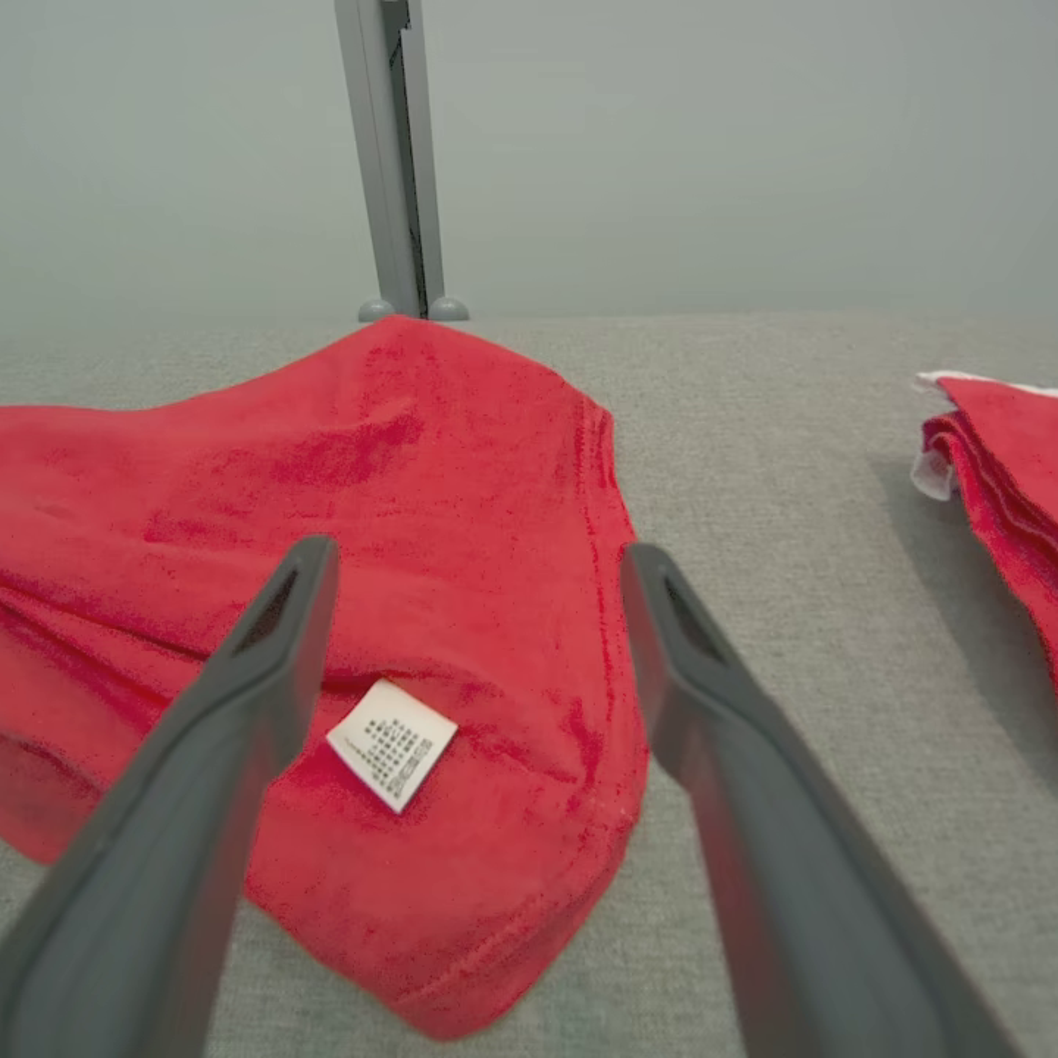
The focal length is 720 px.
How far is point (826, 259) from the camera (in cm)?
64.5
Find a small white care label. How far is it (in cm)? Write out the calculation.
Location: (393, 741)
Edge pixels: (356, 705), (428, 772)
Apparent size = sqrt((428 - 356)**2 + (772 - 705)**2) = 98 px
Actual size ~ 2.5 cm
Distance = focal length * actual size / apparent size = 720 * 2.5 / 98 = 18.4 cm
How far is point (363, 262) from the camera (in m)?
0.686
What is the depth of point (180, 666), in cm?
17.8
